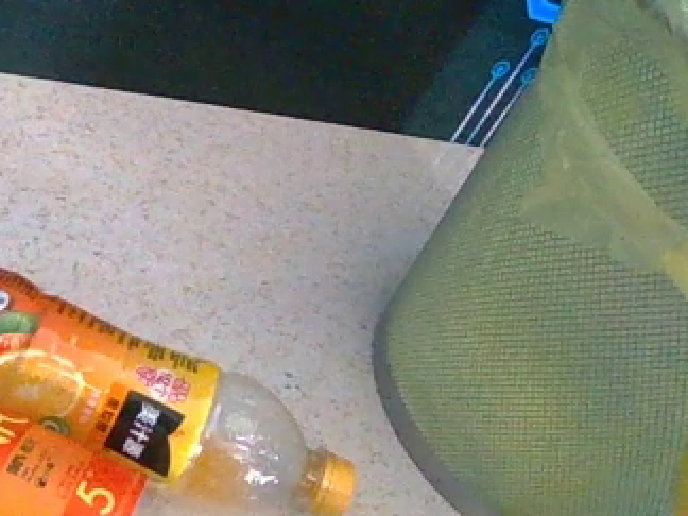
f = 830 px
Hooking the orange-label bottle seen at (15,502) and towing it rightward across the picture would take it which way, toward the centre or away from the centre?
toward the centre

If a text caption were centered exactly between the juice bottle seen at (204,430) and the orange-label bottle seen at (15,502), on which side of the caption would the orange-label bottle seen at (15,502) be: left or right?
left

